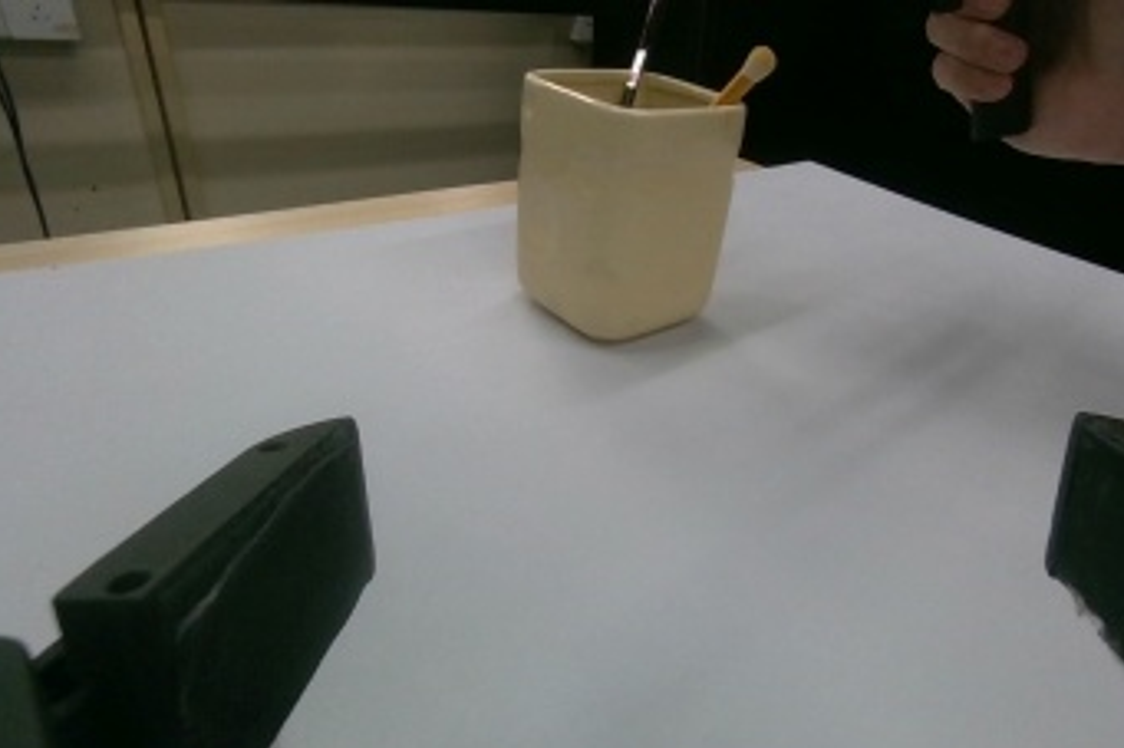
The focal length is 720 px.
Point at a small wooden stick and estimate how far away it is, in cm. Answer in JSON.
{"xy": [759, 64], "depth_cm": 31.4}
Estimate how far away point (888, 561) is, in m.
0.247
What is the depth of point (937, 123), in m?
1.081
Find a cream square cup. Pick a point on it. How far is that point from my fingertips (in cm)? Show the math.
Where the fingertips would meet: at (698, 443), depth ≈ 11.4 cm
Cream square cup: at (627, 169), depth ≈ 29.4 cm
Forward = object depth − fingertip depth = 29.4 − 11.4 = 18.0 cm
Right of the fingertips ≈ -1.3 cm
Down from the fingertips ≈ -10.1 cm
Straight-line distance = √(forward² + right² + down²) = √(18.0² + (-1.3)² + (-10.1)²) = 20.7 cm
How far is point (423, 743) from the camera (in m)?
0.173
